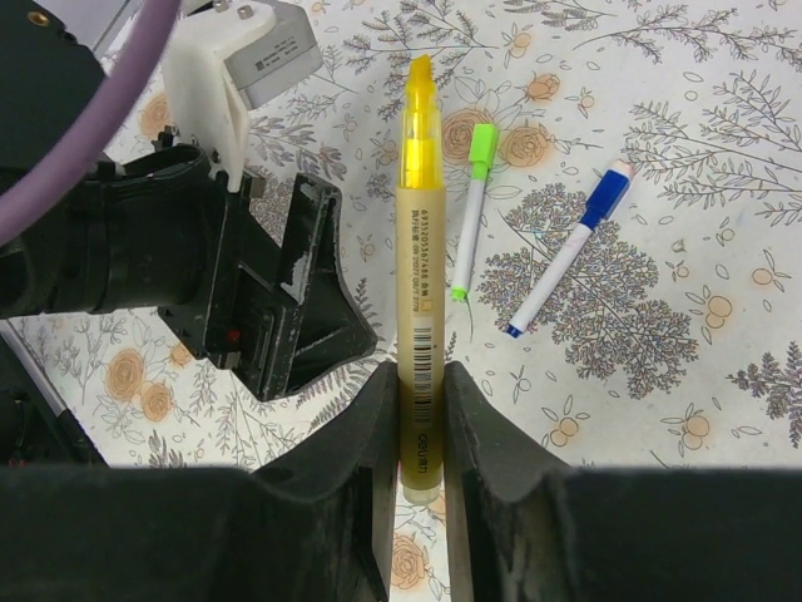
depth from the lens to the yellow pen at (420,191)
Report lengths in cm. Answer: Approximately 11.2 cm.
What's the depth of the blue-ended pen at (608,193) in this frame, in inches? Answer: I'd estimate 11.4 in.
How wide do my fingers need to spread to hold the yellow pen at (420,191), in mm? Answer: Just about 10 mm.
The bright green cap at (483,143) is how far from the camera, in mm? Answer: Looks like 322 mm.
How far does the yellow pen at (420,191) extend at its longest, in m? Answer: It's about 0.104 m long.
